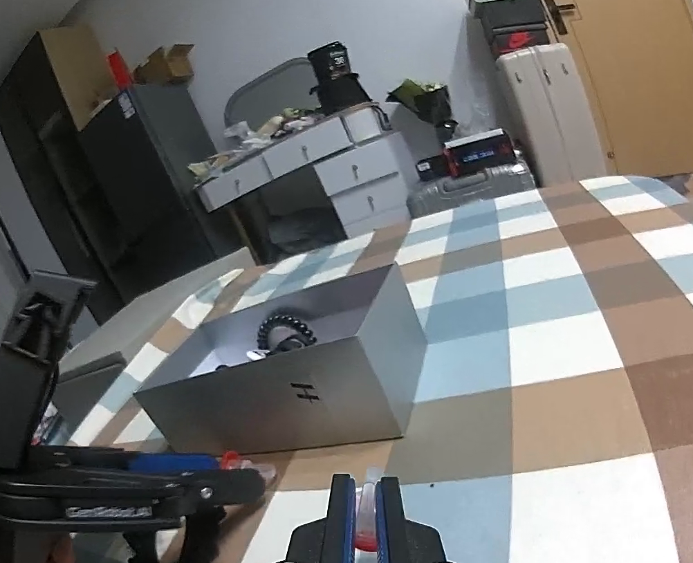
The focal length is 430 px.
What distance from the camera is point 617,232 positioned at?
13.38 inches

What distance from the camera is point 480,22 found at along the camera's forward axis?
1.747 m

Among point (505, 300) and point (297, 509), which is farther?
point (505, 300)

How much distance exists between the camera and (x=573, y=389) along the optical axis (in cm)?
18.9

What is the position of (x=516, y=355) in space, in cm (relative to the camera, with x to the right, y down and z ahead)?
(10.0, 4.1, 23.5)

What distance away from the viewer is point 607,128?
1771 millimetres

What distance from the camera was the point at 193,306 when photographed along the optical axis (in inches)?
25.37

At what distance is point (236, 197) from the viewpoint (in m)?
1.993

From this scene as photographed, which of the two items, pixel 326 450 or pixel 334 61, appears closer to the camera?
pixel 326 450

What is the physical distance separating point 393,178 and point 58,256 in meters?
2.344

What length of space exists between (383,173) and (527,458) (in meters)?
1.687

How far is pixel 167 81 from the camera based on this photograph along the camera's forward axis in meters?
2.116

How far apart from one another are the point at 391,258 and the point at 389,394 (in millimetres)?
316

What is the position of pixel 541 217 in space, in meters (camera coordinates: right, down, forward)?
(0.218, -0.081, 0.449)

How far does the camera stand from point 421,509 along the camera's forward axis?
0.531 feet

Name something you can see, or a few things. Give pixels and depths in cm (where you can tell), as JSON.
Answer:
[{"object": "wooden door", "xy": [625, 23]}, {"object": "checked cloth", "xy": [667, 327], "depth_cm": 19.7}, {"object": "suitcase", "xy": [546, 106], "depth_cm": 140.4}, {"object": "white drawer desk", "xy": [328, 168], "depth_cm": 180.7}]

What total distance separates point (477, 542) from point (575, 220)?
14.57 inches

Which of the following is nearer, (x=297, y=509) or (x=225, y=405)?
(x=297, y=509)
